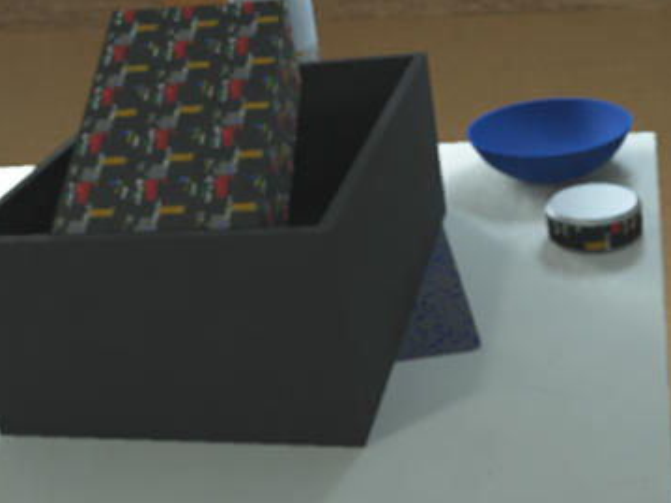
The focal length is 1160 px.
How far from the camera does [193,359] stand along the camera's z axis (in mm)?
844

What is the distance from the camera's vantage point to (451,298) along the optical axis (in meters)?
1.021

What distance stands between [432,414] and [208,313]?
18.3 centimetres

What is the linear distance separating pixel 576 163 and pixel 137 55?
1.507 ft

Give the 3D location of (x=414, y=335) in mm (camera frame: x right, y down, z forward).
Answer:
(65, 69, 973)

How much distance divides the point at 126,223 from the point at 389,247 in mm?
221

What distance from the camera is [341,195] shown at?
824 mm

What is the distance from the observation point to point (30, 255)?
2.746 ft

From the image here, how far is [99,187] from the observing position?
86.1 centimetres

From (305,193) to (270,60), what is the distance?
0.947 feet

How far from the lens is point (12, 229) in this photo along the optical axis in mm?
924

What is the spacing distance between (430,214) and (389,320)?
20.4 cm

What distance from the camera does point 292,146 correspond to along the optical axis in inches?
39.01

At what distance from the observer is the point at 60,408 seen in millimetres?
896

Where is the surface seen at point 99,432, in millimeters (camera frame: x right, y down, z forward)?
(-181, 139, 897)

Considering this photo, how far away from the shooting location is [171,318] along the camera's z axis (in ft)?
2.732

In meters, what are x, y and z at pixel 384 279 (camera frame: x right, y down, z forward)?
(0.038, 0.021, 0.914)
